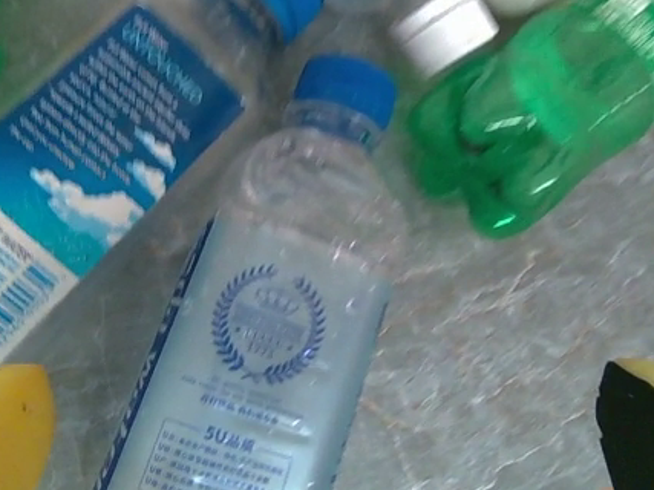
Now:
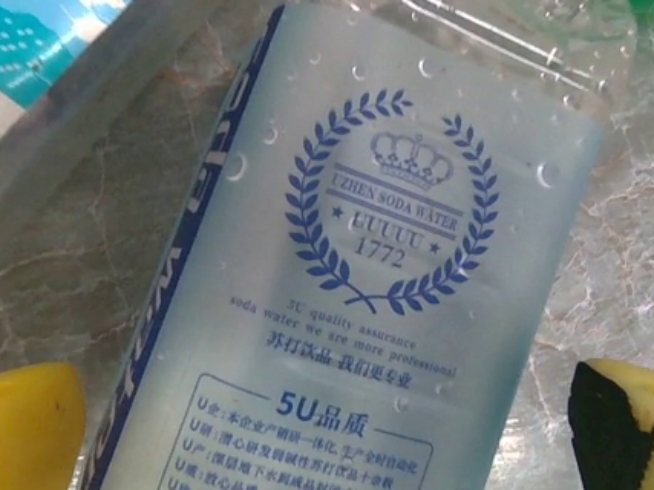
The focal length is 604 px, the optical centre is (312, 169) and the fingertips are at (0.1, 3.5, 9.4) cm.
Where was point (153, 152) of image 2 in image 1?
[137, 297]
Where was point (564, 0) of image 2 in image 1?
[362, 213]
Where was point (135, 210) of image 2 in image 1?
[124, 333]
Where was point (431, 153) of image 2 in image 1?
[288, 297]
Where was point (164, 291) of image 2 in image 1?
[145, 378]
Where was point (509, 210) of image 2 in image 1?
[332, 326]
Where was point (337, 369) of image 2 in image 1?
[237, 414]
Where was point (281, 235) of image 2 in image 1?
[208, 342]
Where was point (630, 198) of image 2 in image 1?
[461, 320]
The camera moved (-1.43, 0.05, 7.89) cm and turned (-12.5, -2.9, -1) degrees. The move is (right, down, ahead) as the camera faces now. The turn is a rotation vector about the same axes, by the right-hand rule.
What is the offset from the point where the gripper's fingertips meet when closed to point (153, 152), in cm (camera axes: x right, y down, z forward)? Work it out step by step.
Match in image 1: (137, 297)
Lens distortion: small
With the camera's turn undone = (137, 297) rotated by (12.5, 2.9, 1) degrees = (172, 160)
Parallax in x = 172 − 153 = 19 px
Pixels from centre = 172 − 312 = -140 px
Depth = (focal length × move right − pixels from centre × move ahead) ÷ parallax = (604 × (-1.43) − (-140) × 7.89) ÷ 19 = (-863.72 − (-1104.6)) ÷ 19 = 240.88 ÷ 19 = 12.7 cm
Right of the camera = (x − centre x) × depth ÷ focal length = (153 − 312) × 12.7 ÷ 604 = -3.3 cm
Down from the camera = (y − centre y) × depth ÷ focal length = (152 − 169) × 12.7 ÷ 604 = -0.4 cm
Offset = (right, down, depth) − fingertips = (-3.3, -0.4, 12.7) − (0.1, 3.5, 9.4) = (-3.4, -3.9, 3.3) cm
If I closed now, would that point be between the fingertips? no
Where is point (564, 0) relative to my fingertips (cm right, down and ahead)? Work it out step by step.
Match in image 1: (362, 213)
Lens distortion: small
With the camera's turn undone = (362, 213) rotated by (12.5, 2.9, 1) degrees = (394, 82)
Parallax in x = 394 − 564 = -170 px
Pixels from centre = 394 − 312 = 82 px
Depth = (focal length × move right − pixels from centre × move ahead) ÷ parallax = (604 × (-1.43) − 82 × 7.89) ÷ (-170) = (-863.72 − 646.98) ÷ (-170) = -1510.7 ÷ (-170) = 8.9 cm
Right of the camera = (x − centre x) × depth ÷ focal length = (564 − 312) × 8.9 ÷ 604 = 3.7 cm
Down from the camera = (y − centre y) × depth ÷ focal length = (0 − 169) × 8.9 ÷ 604 = -2.5 cm
Offset = (right, down, depth) − fingertips = (3.7, -2.5, 8.9) − (0.1, 3.5, 9.4) = (3.6, -6.0, -0.5) cm
If I closed now, would that point be between the fingertips? no
